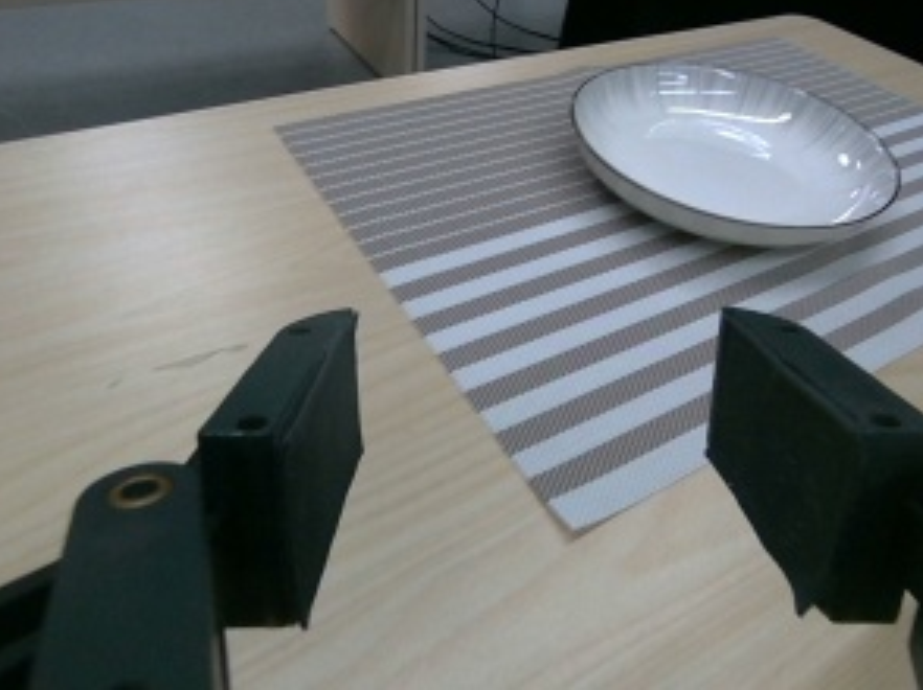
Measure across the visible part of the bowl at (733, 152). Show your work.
True size ≈ 17.3 cm
Opposite edges: (574, 122), (895, 193)
Apparent size = √((895 - 574)² + (193 - 122)²) = 329 px
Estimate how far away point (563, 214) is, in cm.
36.5
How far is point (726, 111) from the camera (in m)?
0.444
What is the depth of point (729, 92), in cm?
44.5
